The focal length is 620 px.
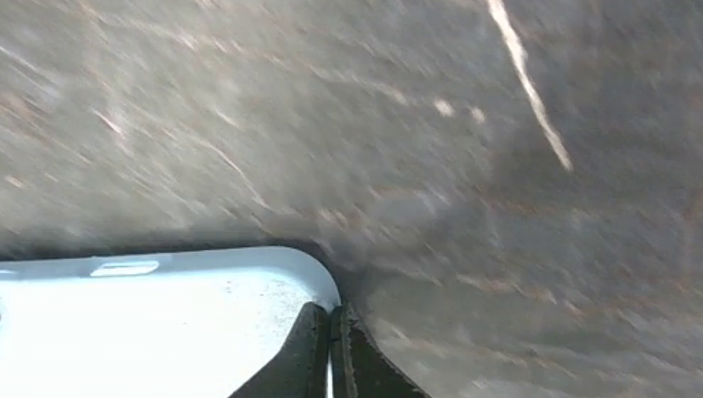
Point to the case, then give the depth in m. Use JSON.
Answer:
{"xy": [94, 334], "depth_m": 0.180}

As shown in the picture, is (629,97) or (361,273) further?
(361,273)

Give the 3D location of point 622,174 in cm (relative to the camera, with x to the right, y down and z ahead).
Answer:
(5.5, -0.5, 12.6)

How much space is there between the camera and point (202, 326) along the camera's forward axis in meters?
0.17

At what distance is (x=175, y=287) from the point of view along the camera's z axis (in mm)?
163

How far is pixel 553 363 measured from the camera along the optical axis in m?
0.15

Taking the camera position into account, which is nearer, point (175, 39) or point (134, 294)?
point (175, 39)

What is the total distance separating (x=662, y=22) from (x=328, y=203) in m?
0.08

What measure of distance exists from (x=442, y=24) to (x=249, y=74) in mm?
42

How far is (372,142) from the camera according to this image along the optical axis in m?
0.14

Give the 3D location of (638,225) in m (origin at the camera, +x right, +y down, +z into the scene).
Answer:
(0.060, 0.006, 0.130)

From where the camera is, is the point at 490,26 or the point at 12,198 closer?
the point at 490,26

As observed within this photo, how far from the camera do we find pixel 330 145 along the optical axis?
137 mm

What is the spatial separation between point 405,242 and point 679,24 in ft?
0.23

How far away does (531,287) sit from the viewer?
14.2 centimetres

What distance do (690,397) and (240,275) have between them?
113mm

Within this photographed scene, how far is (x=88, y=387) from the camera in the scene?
19.4 centimetres

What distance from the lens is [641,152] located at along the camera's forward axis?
12.3 centimetres
